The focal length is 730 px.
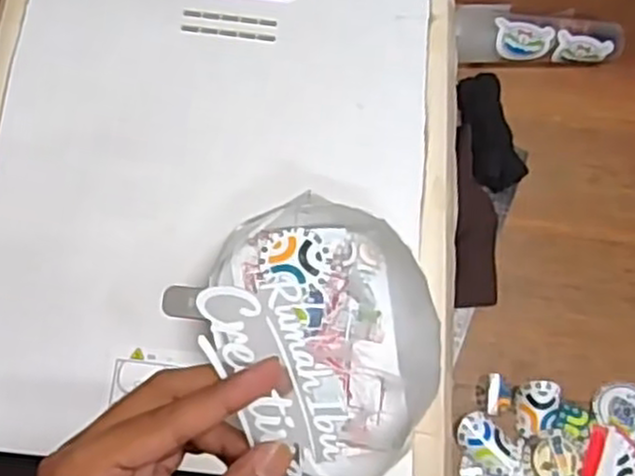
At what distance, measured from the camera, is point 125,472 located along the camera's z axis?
0.914 feet

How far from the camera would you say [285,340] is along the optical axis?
0.30 metres

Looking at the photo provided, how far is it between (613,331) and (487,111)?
26.0 centimetres

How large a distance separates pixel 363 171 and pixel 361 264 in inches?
3.10

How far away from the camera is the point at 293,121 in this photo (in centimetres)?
61.2

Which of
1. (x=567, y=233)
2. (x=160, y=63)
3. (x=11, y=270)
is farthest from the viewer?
(x=567, y=233)

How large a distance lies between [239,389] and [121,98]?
1.230 feet

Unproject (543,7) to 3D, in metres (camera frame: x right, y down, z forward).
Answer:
(0.273, -0.281, 0.916)

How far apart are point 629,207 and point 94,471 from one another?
2.358ft

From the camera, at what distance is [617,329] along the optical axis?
2.578 ft

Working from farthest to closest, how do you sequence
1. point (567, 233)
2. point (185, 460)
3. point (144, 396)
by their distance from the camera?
point (567, 233) → point (185, 460) → point (144, 396)

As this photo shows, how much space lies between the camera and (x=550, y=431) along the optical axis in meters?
0.73

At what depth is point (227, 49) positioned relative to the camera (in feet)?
2.05

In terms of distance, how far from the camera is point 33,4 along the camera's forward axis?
607mm

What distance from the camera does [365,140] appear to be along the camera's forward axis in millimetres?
616

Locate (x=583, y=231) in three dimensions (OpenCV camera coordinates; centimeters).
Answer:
(27.7, -0.7, 80.8)

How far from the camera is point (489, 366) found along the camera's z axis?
76.1 centimetres

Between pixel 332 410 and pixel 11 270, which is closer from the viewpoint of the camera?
pixel 332 410

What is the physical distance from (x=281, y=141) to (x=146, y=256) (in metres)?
0.15

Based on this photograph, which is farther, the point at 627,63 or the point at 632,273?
the point at 627,63

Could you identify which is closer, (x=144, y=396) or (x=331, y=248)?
(x=144, y=396)

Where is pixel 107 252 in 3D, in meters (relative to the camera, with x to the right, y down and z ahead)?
(-0.163, 0.011, 0.557)

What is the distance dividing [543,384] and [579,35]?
389 millimetres
